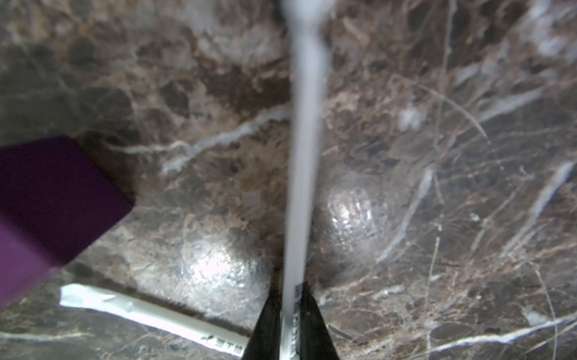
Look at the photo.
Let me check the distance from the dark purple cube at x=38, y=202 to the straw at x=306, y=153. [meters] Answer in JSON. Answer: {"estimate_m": 0.072}
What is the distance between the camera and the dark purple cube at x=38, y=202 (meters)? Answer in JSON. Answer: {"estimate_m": 0.051}
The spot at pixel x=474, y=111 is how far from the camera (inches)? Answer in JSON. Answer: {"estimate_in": 2.8}
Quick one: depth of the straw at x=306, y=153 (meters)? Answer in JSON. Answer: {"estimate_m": 0.072}
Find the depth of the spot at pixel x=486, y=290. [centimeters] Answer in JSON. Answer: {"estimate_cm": 10.0}
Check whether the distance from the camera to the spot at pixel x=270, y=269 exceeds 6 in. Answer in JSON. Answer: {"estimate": false}
